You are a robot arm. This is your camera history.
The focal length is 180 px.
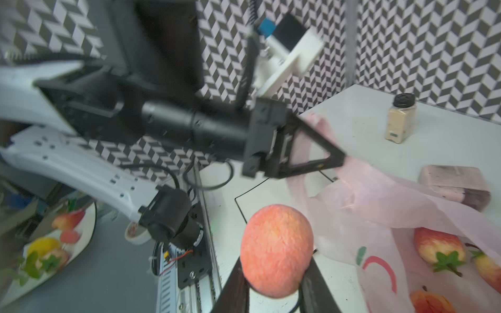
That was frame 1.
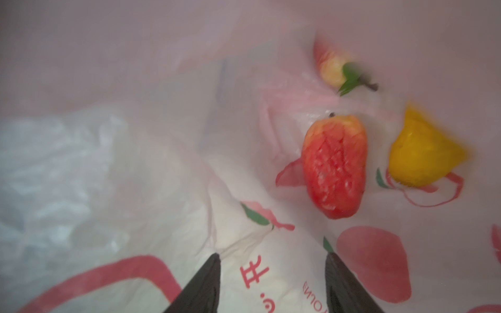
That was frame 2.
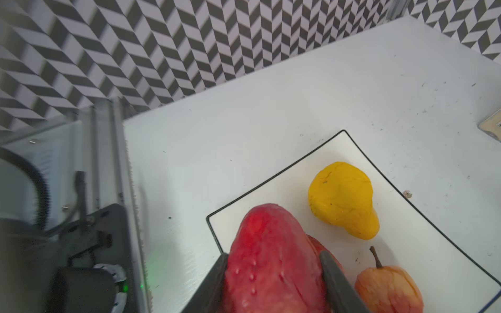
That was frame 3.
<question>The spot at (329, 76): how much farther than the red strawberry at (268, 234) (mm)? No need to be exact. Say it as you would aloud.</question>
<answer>Two hundred seventy-two millimetres.</answer>
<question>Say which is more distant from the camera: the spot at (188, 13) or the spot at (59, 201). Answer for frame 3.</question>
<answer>The spot at (188, 13).</answer>
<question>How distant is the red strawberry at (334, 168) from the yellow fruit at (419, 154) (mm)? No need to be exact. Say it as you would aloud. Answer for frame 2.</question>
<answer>Sixty-one millimetres.</answer>
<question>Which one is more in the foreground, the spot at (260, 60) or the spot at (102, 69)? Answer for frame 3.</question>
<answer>The spot at (102, 69).</answer>
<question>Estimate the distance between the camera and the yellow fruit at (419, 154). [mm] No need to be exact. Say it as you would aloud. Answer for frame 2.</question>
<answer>One hundred seventeen millimetres.</answer>
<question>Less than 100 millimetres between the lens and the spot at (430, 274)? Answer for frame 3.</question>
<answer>No.</answer>
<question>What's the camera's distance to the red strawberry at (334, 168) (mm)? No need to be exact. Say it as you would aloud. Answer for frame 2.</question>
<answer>One hundred twenty-three millimetres.</answer>
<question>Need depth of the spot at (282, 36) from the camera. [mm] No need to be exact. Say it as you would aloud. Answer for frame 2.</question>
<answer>Two hundred millimetres.</answer>
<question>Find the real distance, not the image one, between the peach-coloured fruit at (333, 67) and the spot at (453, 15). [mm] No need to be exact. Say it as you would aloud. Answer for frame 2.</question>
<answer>One hundred eighteen millimetres.</answer>
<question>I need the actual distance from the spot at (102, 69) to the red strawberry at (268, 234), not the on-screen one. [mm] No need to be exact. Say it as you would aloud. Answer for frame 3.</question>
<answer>Three hundred eighty-six millimetres.</answer>
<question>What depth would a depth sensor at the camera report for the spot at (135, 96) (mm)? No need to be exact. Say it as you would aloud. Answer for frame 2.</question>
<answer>Two hundred sixty-eight millimetres.</answer>
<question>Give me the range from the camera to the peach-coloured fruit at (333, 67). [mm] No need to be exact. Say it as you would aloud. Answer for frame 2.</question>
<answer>One hundred fifty millimetres.</answer>
